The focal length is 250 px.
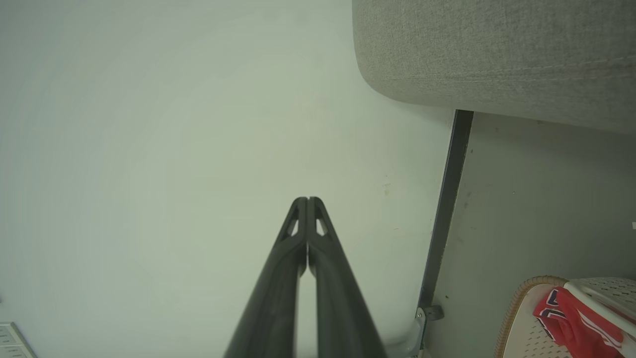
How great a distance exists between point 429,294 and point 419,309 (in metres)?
0.062

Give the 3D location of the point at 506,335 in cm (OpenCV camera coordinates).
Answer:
(30.8, 23.4, 41.0)

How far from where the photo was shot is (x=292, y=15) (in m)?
0.464

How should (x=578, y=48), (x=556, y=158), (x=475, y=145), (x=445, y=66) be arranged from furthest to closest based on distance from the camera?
1. (x=475, y=145)
2. (x=556, y=158)
3. (x=445, y=66)
4. (x=578, y=48)

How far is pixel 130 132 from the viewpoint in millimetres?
503

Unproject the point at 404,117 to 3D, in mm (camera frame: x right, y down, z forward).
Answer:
(191, -192, 586)

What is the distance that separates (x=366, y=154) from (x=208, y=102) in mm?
376

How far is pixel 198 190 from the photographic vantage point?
1.927 ft

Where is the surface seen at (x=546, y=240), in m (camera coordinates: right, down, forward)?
(0.428, 0.081, 0.468)

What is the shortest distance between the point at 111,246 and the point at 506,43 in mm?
830

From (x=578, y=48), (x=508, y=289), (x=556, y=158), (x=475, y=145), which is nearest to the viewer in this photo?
(x=578, y=48)

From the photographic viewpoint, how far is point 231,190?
23.74 inches

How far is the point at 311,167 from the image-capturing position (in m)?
0.608

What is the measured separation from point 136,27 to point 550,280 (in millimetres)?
783

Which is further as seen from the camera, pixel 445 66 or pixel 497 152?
pixel 497 152

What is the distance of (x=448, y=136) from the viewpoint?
624 mm

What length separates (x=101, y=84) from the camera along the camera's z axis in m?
0.454

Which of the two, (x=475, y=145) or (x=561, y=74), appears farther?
(x=475, y=145)

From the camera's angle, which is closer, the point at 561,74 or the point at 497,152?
the point at 561,74

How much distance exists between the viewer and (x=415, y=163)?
643 millimetres

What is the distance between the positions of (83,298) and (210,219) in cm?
45.6

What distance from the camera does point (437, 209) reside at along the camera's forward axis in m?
0.717

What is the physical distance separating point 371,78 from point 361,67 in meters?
0.042
